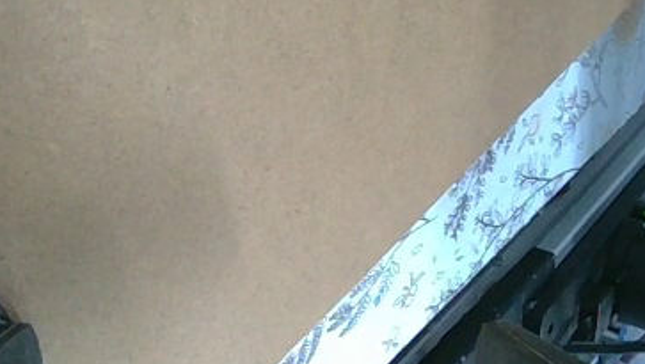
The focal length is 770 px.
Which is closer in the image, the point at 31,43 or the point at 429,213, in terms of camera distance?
the point at 31,43

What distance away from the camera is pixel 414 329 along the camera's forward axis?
0.906ft

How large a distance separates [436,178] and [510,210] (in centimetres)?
7.3

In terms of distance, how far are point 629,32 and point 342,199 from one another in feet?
0.733

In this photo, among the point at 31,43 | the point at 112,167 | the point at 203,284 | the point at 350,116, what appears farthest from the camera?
the point at 350,116

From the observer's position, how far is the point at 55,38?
0.454ft

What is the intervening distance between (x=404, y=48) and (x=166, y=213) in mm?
95

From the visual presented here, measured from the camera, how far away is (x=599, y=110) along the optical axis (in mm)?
372

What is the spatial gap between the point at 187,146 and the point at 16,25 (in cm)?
4.8

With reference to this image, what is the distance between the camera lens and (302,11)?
18.9 centimetres

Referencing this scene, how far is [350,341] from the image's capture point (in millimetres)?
244

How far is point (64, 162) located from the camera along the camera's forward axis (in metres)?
0.145

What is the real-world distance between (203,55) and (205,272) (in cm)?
5.2

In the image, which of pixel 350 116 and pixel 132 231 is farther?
pixel 350 116

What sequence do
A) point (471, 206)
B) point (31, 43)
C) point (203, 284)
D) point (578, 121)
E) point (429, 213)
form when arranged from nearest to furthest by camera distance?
1. point (31, 43)
2. point (203, 284)
3. point (429, 213)
4. point (471, 206)
5. point (578, 121)

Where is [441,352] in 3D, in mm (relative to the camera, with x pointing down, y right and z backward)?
(69, 48, -309)

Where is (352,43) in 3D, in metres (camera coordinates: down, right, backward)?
(-0.037, 0.008, -0.208)

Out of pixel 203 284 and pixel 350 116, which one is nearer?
pixel 203 284

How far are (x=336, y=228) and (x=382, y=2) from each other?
0.210 feet

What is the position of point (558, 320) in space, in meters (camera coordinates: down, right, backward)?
(0.066, 0.111, -0.366)

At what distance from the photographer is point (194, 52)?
165 mm

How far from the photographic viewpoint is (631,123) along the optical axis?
43.4cm

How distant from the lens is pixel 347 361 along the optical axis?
24.6cm
